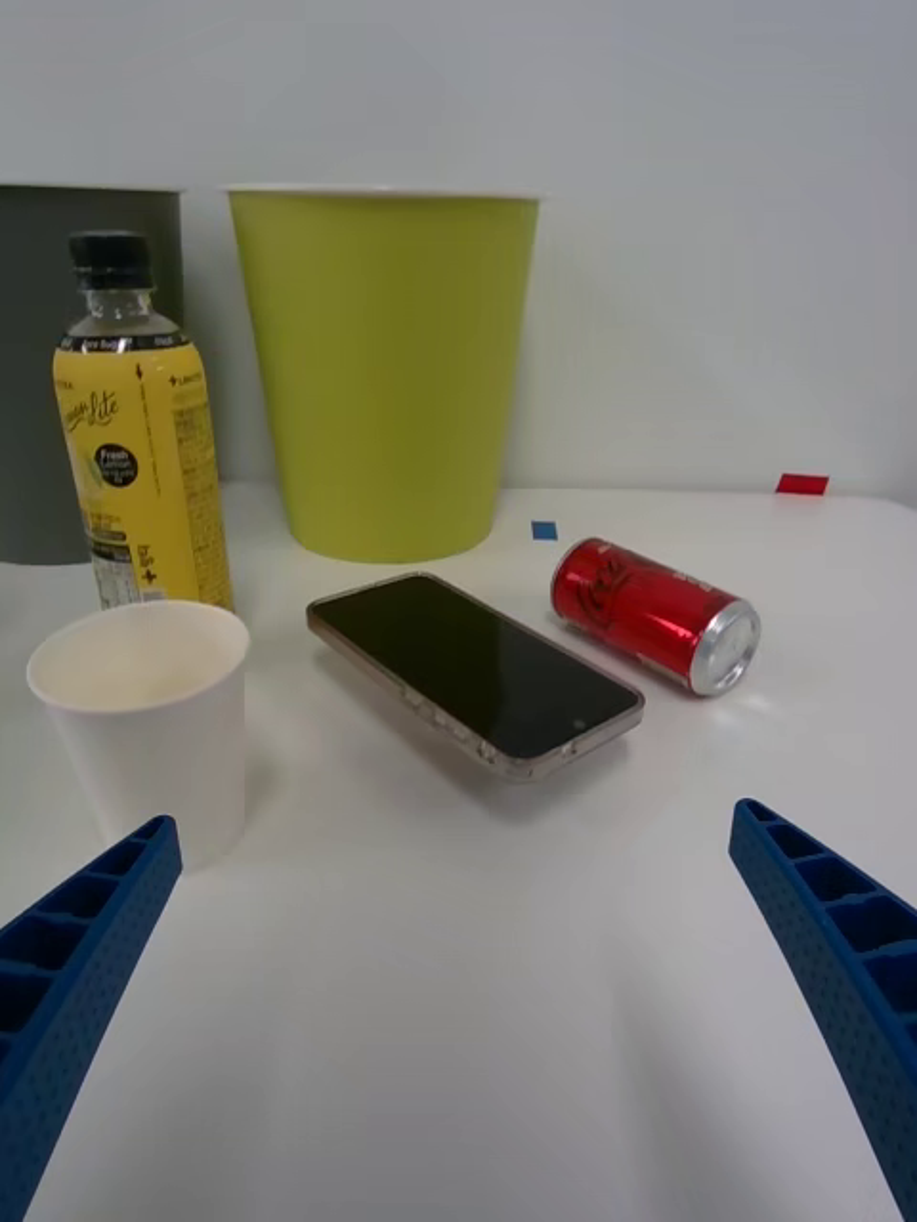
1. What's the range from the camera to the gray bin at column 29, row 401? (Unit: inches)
about 17.4 inches
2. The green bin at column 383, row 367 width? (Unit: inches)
about 6.8 inches
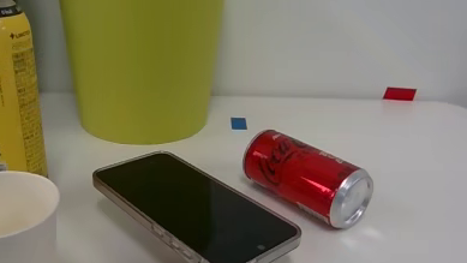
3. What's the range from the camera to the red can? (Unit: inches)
about 15.2 inches
